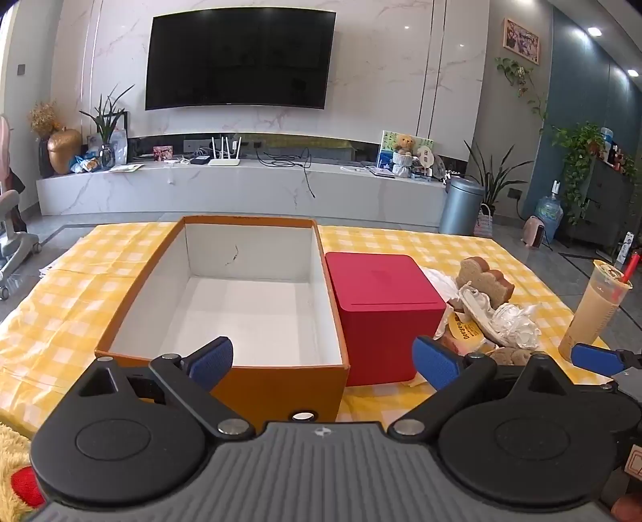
| the red cube box at <381, 305> camera depth | 28 cm |
| viewer distance to the bread-shaped toy at <486, 277> | 46 cm |
| range delta the spot at pixel <106, 172> minus the spot at pixel <368, 345> | 120 cm |
